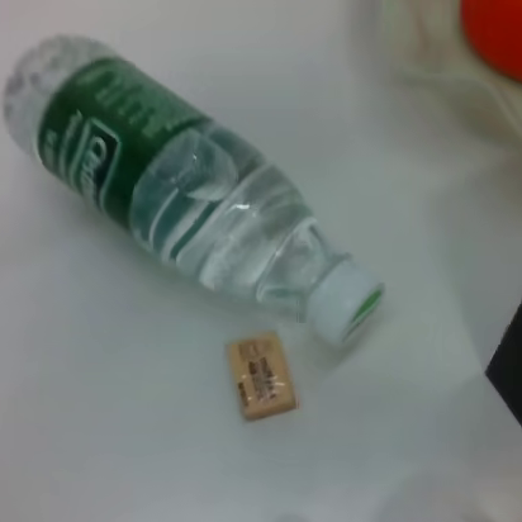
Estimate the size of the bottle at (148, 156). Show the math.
Real size ≈ 18.4 cm
Opposite edges: (23, 55), (358, 326)
Apparent size = sqrt((358 - 23)^2 + (326 - 55)^2) = 431 px
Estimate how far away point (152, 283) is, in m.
0.34
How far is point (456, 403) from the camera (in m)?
0.31
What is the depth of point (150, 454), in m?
0.30
